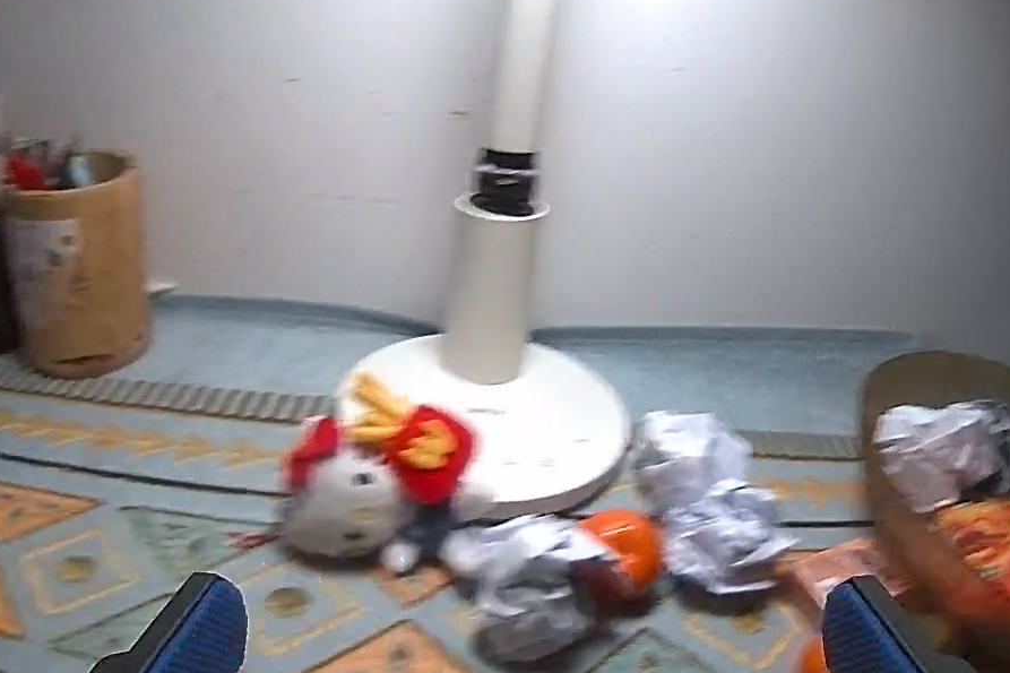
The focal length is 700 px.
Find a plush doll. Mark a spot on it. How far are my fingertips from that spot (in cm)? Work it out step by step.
Where the fingertips would meet: pixel (527, 559), depth ~ 13.1 cm
Plush doll: pixel (381, 483), depth ~ 27.7 cm
Forward = object depth - fingertip depth = 27.7 - 13.1 = 14.6 cm
Right of the fingertips ~ -6.0 cm
Down from the fingertips ~ 0.8 cm
Straight-line distance = sqrt(forward**2 + right**2 + down**2) = sqrt(14.6**2 + (-6.0)**2 + 0.8**2) = 15.8 cm
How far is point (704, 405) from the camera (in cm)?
44.4
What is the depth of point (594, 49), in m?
0.38
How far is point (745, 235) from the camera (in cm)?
44.8
